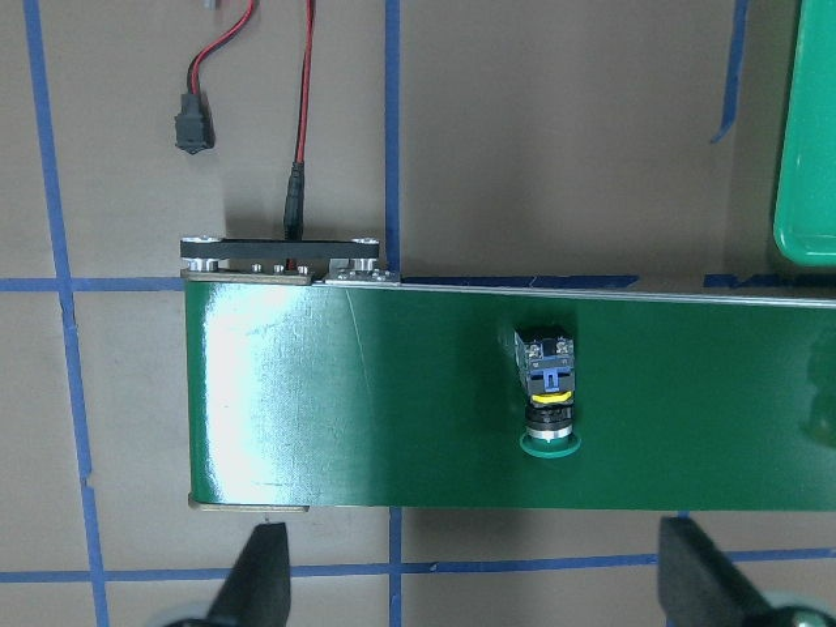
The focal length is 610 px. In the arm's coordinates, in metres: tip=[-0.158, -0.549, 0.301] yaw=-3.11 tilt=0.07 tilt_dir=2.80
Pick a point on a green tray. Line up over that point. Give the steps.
Green tray: pixel (805, 214)
Where the gripper would land: (419, 355)
Gap right in the image ≈ 0.296 m
Gap up in the image ≈ 0.086 m
Image right, in the arm's axes = (cos(yaw), sin(yaw)) = (cos(-3.11), sin(-3.11)) = (-1.000, -0.032)
Image up, in the arm's axes = (-sin(yaw), cos(yaw)) = (0.032, -1.000)
Move = gap right * image right + gap up * image up = 0.296 * (-1.000, -0.032) + 0.086 * (0.032, -1.000) = (-0.293, -0.095) m
Target = tip + move = (-0.158, -0.549) + (-0.293, -0.095) = (-0.451, -0.644) m
Length of the move = sqrt((-0.293)^2 + (-0.095)^2) = 0.308 m
Already lined up (within 0.02 m)? 0.308 >= 0.02, so no
